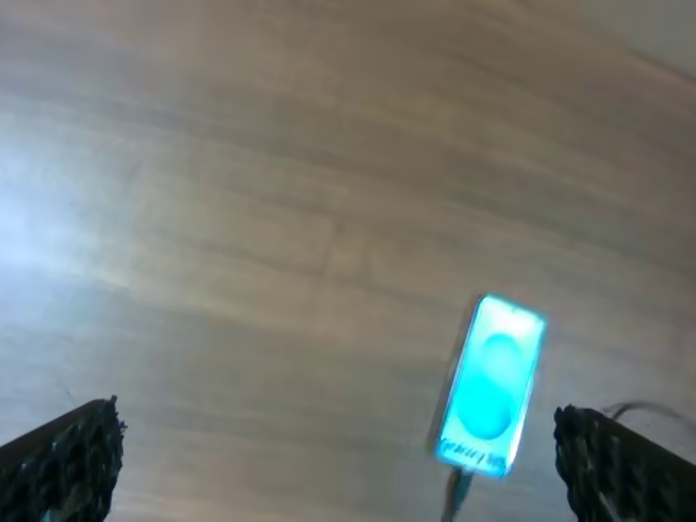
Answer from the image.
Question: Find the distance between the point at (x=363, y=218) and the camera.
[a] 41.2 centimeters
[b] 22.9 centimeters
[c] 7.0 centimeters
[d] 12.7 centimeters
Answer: a

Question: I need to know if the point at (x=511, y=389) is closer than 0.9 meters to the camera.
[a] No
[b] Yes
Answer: b

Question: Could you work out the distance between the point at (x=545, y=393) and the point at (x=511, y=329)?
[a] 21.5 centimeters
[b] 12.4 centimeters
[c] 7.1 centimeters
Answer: c

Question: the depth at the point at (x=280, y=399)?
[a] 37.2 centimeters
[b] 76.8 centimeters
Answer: a

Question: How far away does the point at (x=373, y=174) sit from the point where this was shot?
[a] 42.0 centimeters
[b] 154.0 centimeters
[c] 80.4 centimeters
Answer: a

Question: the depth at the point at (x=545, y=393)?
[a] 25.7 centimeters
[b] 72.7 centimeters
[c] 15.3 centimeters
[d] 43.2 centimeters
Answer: d

